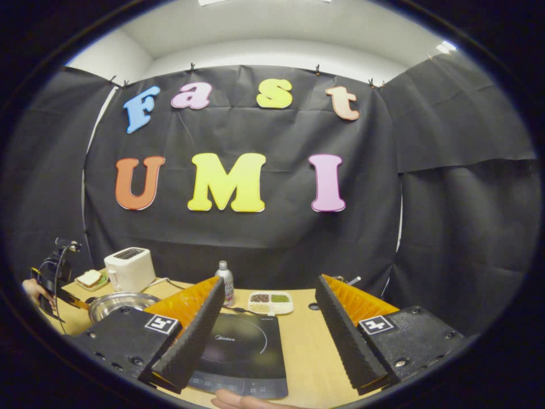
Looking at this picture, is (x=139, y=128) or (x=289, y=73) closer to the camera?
(x=139, y=128)

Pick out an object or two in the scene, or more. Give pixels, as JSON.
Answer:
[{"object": "pot", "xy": [117, 305]}, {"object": "cooktop", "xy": [239, 349]}, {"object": "bottle", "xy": [226, 282]}]

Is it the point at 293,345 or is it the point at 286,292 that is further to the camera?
the point at 286,292

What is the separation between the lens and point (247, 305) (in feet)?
1.858

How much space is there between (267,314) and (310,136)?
0.893 m

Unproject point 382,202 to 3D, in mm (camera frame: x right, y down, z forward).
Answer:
(575, -15, 831)

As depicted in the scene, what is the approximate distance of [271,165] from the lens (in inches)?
33.49

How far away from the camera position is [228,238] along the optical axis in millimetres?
823

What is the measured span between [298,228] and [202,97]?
95.1 centimetres

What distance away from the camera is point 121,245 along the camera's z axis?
0.700m

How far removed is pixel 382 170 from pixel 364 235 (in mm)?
401

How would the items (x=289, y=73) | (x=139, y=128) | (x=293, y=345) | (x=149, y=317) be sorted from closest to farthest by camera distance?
1. (x=149, y=317)
2. (x=293, y=345)
3. (x=139, y=128)
4. (x=289, y=73)

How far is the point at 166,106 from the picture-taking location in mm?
766

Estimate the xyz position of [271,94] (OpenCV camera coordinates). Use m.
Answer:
(-0.005, -0.710, 0.868)

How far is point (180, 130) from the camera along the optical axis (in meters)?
0.793

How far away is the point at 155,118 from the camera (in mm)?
754

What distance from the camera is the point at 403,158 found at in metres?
0.772

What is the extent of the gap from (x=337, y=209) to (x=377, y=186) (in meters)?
0.274
